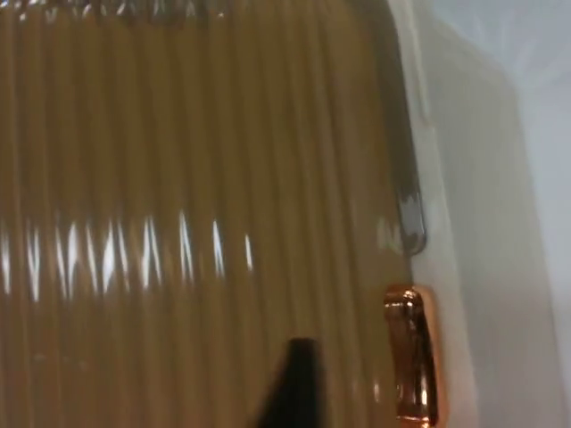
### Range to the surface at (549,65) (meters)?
0.277 m

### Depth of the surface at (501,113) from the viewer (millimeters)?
288 mm

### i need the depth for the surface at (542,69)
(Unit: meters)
0.280 m

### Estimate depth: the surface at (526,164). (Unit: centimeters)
28.5 cm

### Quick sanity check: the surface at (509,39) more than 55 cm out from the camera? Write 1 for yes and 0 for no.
0

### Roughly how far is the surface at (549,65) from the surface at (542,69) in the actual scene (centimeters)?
0.4 cm

